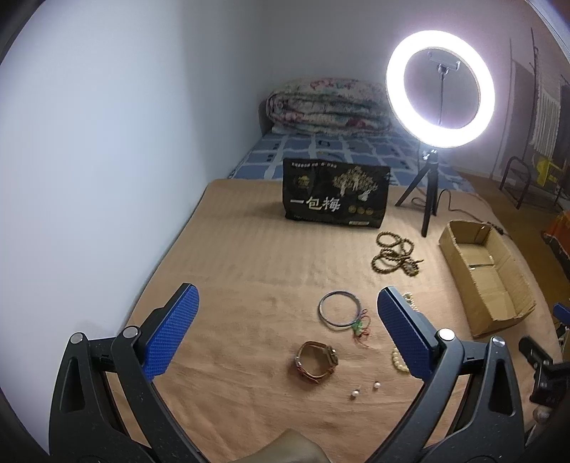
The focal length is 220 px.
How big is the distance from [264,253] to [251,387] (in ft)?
0.856

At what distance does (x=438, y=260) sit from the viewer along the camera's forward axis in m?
0.392

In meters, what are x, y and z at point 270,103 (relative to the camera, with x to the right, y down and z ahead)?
(-0.084, -0.647, 1.046)

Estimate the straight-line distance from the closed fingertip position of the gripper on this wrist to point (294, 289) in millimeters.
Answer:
253

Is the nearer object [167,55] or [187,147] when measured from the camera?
[167,55]

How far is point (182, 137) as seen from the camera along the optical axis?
490 mm

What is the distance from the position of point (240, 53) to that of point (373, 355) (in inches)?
43.03

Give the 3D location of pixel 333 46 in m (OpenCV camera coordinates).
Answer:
(0.324, -1.224, 1.107)

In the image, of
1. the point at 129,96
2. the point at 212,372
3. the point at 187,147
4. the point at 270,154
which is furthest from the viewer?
the point at 270,154

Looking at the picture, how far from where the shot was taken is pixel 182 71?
1.371ft

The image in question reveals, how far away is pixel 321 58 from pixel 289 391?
1.675 metres

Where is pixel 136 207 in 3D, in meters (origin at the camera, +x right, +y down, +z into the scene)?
(-0.296, -0.034, 0.363)

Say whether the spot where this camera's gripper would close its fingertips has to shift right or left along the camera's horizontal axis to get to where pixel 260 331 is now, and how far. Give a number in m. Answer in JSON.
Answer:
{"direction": "left", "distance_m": 0.040}

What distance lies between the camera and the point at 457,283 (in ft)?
1.065

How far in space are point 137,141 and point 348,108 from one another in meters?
1.051

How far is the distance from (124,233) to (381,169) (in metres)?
0.530

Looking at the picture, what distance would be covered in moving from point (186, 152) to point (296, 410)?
598 millimetres

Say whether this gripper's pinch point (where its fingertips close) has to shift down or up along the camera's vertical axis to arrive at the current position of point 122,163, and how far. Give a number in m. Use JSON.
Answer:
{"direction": "up", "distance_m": 0.147}

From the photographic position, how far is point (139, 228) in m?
0.372

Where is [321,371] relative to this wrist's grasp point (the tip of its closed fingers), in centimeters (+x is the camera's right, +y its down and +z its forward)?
(5.0, 17.1, 12.4)

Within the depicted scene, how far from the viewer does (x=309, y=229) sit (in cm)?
49.5

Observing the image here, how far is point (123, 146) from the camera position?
304mm

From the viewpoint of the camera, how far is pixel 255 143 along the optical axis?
1086 millimetres

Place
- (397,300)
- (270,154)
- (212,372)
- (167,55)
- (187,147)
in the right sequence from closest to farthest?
(397,300) → (212,372) → (167,55) → (187,147) → (270,154)

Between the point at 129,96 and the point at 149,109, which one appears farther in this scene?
the point at 149,109

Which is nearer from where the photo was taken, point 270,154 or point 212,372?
point 212,372

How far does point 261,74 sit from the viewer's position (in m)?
1.038
